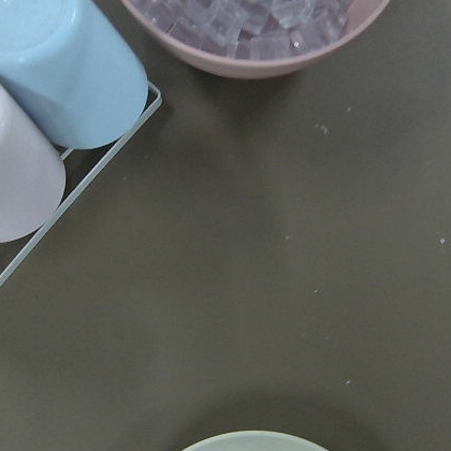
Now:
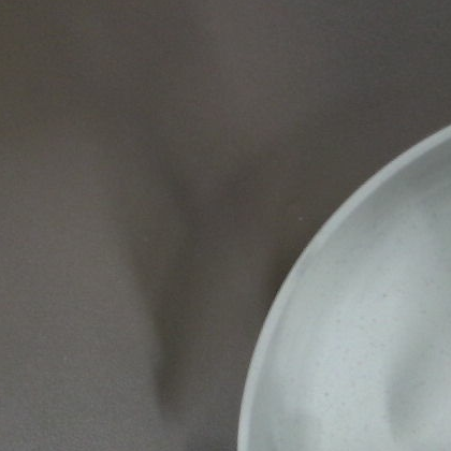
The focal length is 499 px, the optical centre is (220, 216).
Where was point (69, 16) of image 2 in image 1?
[100, 332]
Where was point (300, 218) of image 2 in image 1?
[166, 446]
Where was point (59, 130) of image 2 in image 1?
[79, 377]
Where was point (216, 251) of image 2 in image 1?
[126, 449]
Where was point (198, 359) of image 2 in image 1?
out of view
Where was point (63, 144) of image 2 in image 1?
[79, 383]
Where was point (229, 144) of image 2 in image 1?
[146, 404]
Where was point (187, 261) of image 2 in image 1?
[112, 450]
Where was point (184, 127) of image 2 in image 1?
[130, 391]
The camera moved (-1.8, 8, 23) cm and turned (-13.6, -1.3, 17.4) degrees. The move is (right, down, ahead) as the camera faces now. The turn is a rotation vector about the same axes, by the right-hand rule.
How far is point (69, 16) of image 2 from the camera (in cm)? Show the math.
Same point in image 1: (100, 332)
Lens distortion: small
Without the rotation = (100, 332) rotated by (13.6, 1.3, -17.4) degrees = (137, 241)
Parallax in y = 241 - 16 = 225 px
Pixels from centre = 241 - 216 = 25 px
Depth = (focal length · move down - pixels from centre · move ahead) / parallax = (499 · 8 - 25 · 23) / 225 = (3992 - 575) / 225 = 3417 / 225 = 15.2 cm
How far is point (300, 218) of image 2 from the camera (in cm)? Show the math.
Same point in image 1: (166, 446)
Lens distortion: small
Without the rotation = (166, 446) rotated by (13.6, 1.3, -17.4) degrees = (230, 319)
Parallax in y = 319 - 218 = 101 px
Pixels from centre = 319 - 216 = 103 px
Depth = (focal length · move down - pixels from centre · move ahead) / parallax = (499 · 8 - 103 · 23) / 101 = (3992 - 2369) / 101 = 1623 / 101 = 16.1 cm
